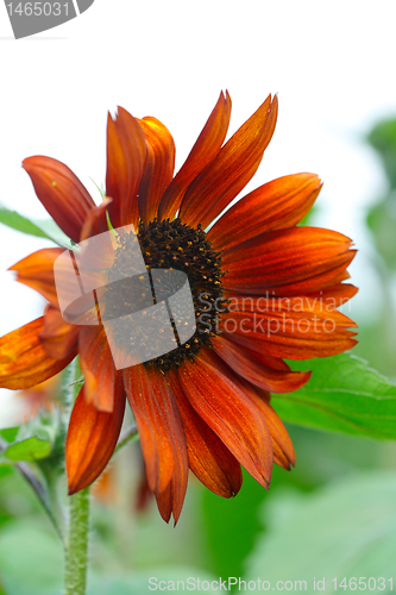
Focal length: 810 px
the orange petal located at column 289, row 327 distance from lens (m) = 0.278
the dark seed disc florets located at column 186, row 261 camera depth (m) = 0.293
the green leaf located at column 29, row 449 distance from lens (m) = 0.265
